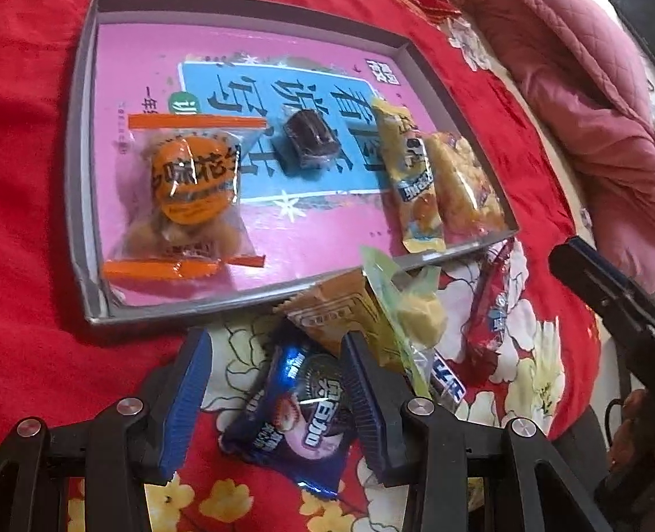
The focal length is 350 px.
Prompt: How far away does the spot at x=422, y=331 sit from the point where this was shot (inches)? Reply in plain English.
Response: From where the picture was taken, the spot at x=422, y=331 is about 6.6 in away.

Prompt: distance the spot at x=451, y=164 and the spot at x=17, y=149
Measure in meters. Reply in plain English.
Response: The distance from the spot at x=451, y=164 to the spot at x=17, y=149 is 0.278 m.

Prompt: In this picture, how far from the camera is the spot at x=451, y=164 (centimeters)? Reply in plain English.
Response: The spot at x=451, y=164 has a depth from the camera of 24.5 cm.

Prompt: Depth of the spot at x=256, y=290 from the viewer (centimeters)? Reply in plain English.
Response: The spot at x=256, y=290 sits 16.6 cm from the camera.

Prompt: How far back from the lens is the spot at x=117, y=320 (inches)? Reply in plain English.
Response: Along the camera's viewing axis, the spot at x=117, y=320 is 4.2 in out.

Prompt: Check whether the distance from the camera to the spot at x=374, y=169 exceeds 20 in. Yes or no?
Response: No

